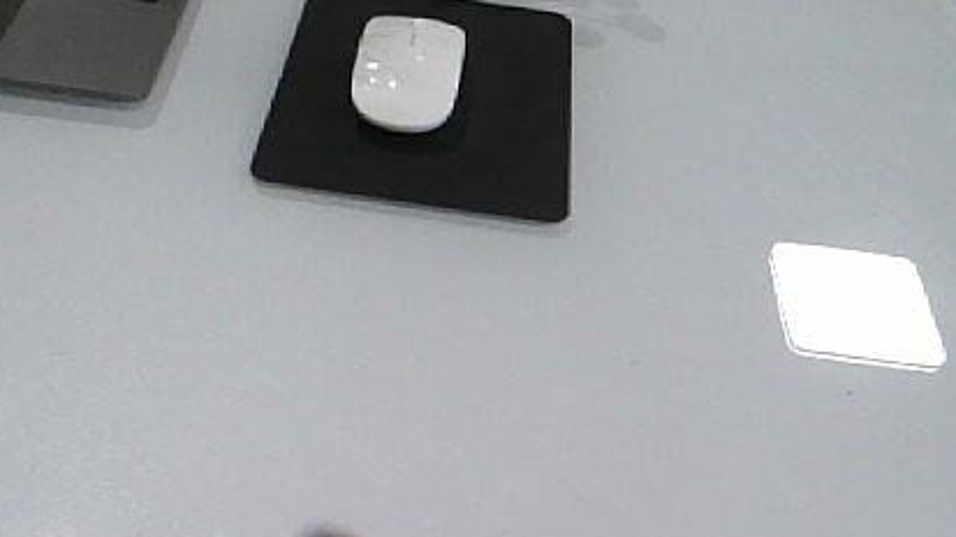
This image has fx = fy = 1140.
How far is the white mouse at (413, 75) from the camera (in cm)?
60.7
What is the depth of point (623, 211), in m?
0.589
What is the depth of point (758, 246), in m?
0.579
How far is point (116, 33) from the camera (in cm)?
63.3
